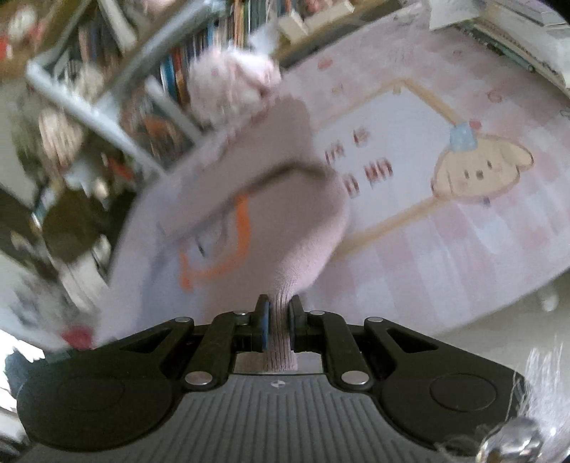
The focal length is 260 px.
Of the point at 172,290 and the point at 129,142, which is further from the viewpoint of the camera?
the point at 129,142

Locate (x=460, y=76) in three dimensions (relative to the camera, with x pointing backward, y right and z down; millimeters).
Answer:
(-221, 226, -197)

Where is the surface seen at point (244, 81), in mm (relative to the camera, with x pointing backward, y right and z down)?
(-498, -67, -334)

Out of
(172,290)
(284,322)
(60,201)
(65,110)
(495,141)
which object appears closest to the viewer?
(284,322)

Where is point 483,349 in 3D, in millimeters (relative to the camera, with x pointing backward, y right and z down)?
(-126, 139, 75)

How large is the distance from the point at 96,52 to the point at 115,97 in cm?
21.8

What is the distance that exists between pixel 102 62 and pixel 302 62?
1.845ft

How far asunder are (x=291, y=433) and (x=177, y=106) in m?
0.756

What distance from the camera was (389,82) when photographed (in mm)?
298

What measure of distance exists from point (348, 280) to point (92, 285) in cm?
86.1

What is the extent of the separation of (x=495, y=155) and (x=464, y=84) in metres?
0.120

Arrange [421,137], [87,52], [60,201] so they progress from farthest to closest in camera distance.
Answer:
[60,201] > [87,52] > [421,137]

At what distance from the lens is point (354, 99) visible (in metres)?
0.329

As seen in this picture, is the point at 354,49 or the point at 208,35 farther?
the point at 208,35

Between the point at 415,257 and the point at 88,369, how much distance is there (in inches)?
8.22

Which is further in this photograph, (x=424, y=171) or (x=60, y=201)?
(x=60, y=201)

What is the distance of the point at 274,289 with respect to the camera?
139 millimetres

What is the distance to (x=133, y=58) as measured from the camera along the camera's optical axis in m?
0.543

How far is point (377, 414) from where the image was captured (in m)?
0.042

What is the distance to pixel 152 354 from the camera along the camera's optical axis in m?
0.062

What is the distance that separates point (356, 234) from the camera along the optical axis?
0.232 meters

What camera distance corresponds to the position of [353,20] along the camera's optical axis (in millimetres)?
437

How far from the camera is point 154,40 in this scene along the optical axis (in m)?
0.435
